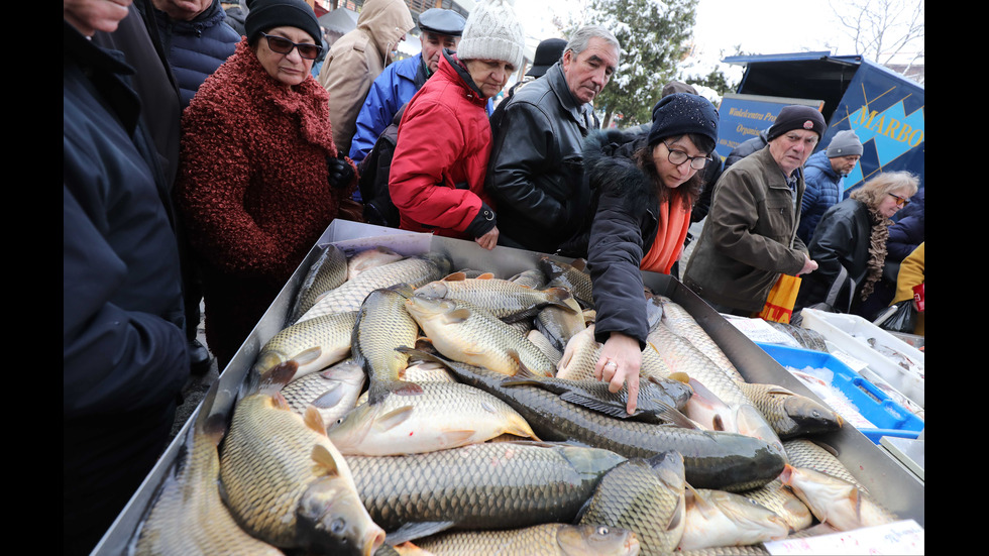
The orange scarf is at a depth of 6 feet.
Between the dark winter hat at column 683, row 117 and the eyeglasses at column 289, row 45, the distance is 4 feet.
